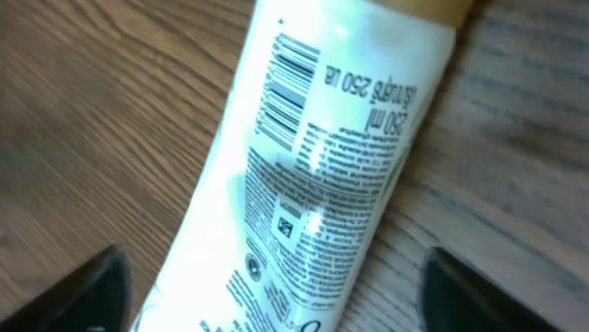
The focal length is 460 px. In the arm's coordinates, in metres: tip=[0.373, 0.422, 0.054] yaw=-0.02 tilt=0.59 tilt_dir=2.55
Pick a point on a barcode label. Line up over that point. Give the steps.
Barcode label: at (294, 56)
Spot straight below the gripper: (306, 242)
Gap right in the image ≈ -0.001 m
Gap up in the image ≈ 0.045 m
Image right, in the arm's axes = (cos(yaw), sin(yaw)) = (cos(-0.02), sin(-0.02)) = (1.000, -0.020)
Image up, in the arm's axes = (-sin(yaw), cos(yaw)) = (0.020, 1.000)
Move = gap right · image right + gap up · image up = -0.001 · (1.000, -0.020) + 0.045 · (0.020, 1.000) = (0.000, 0.045) m
Target = tip + move = (0.373, 0.422) + (0.000, 0.045) = (0.373, 0.467) m
Length of the move = √(0.000² + 0.045²) = 0.045 m
Lined up before the move (within 0.02 m)? 0.045 ≥ 0.02, so no
